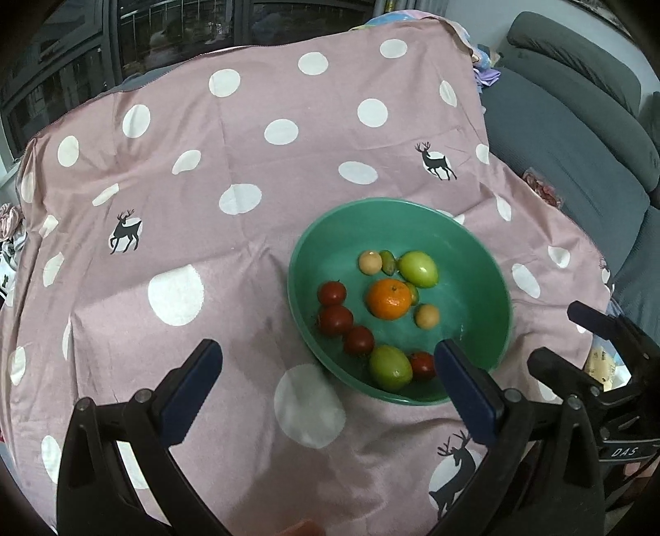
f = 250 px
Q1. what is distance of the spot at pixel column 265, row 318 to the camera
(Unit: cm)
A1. 22.7 centimetres

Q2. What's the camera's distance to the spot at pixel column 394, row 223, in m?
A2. 0.278 metres

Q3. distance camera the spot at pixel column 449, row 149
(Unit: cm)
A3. 47.7 centimetres

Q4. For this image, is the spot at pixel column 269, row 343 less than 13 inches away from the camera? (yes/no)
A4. yes

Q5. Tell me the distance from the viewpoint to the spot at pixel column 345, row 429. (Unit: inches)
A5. 6.6 inches

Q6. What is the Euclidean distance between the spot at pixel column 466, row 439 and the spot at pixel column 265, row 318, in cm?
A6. 23.0 centimetres

